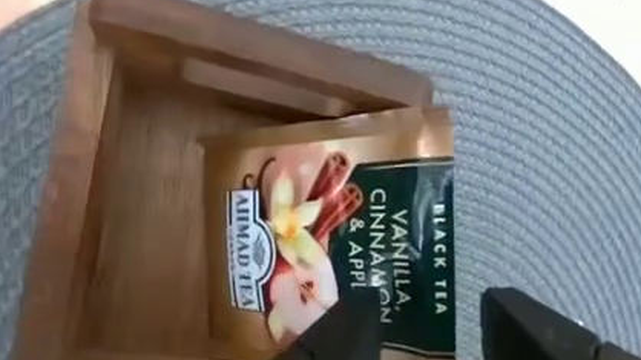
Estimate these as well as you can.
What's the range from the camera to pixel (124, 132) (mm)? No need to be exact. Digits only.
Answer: 148
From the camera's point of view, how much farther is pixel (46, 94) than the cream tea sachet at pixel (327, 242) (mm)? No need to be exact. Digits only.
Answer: 30
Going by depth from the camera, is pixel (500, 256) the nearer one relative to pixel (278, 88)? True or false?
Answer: false
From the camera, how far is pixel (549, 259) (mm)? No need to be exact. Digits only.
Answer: 192
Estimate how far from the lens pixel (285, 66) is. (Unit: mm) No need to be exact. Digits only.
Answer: 98
